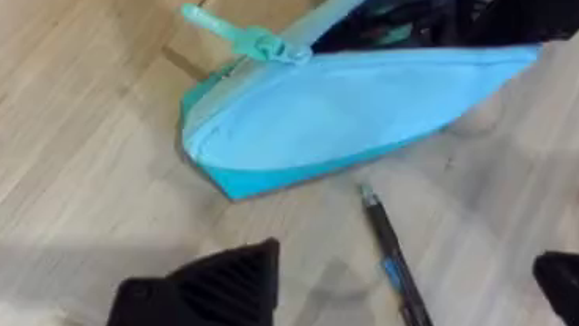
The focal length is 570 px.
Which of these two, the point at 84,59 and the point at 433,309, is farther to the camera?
the point at 433,309

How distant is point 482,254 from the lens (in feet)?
1.393

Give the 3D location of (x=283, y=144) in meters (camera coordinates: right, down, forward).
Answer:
(-0.003, -0.011, 0.336)

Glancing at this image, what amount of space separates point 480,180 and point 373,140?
0.119 metres

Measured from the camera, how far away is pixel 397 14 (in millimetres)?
394

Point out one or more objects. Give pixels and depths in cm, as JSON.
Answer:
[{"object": "pen", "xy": [406, 285], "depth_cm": 38.7}]

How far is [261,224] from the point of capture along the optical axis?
0.372 m

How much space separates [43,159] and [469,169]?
0.301 meters

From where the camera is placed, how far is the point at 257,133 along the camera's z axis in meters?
0.325

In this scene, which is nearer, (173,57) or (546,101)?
(173,57)

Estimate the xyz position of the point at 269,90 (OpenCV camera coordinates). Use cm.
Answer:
(-1.0, -3.7, 30.4)

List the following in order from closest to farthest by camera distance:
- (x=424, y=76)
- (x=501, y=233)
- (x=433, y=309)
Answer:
(x=424, y=76), (x=433, y=309), (x=501, y=233)

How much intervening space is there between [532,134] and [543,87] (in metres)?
0.046

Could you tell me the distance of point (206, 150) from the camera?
0.332 m

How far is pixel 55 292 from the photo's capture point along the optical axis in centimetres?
31.9

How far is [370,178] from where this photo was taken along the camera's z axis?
0.409 meters

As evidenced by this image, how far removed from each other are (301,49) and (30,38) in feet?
0.567

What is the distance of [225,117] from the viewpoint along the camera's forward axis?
1.033ft
